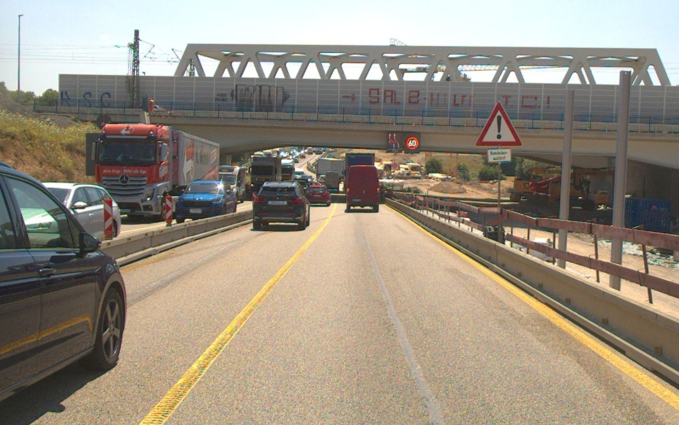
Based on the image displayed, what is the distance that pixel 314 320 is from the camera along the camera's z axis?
916 centimetres

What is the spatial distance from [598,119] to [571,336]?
7241cm

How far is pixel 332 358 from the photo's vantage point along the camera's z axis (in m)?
7.27

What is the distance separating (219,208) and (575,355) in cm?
2477

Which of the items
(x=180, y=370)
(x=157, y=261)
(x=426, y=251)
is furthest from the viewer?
(x=426, y=251)

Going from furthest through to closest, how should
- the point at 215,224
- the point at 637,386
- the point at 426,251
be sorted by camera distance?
the point at 215,224, the point at 426,251, the point at 637,386

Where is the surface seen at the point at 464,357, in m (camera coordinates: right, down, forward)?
(1.14, 1.26, 7.25)

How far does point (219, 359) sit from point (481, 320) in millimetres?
3478

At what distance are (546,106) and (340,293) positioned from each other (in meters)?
69.9

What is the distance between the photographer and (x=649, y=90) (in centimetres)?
7508

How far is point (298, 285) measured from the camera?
41.3ft

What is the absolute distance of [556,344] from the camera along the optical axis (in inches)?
310

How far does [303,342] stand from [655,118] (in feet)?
244

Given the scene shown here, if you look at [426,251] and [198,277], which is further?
[426,251]

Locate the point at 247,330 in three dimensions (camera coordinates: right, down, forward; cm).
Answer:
(-98, 119, 853)

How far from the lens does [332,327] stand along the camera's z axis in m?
8.91

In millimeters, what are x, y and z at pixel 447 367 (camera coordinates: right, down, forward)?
(924, 1260, 6810)

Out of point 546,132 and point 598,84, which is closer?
point 546,132

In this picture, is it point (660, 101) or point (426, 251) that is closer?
point (426, 251)

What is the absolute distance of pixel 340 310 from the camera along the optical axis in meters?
9.92

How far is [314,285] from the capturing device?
41.0 ft

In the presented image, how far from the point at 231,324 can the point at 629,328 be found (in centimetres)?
419

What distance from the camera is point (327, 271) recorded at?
14.5 metres
